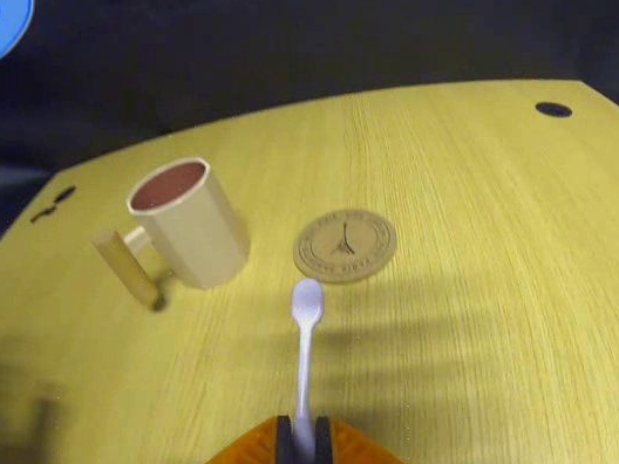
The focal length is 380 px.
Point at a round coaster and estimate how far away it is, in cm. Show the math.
Pixel: (347, 241)
Opposite edges: (296, 246), (395, 246)
Size in the image = 395 - 296 = 99 px
Real size ≈ 8.8 cm
Depth = focal length × real size / size in the image = 380 × 8.8 / 99 = 33.8 cm
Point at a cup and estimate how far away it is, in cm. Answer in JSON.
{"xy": [190, 224], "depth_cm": 28.5}
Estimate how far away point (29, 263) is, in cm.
48.1
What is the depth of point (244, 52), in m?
0.474
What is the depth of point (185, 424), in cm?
23.8
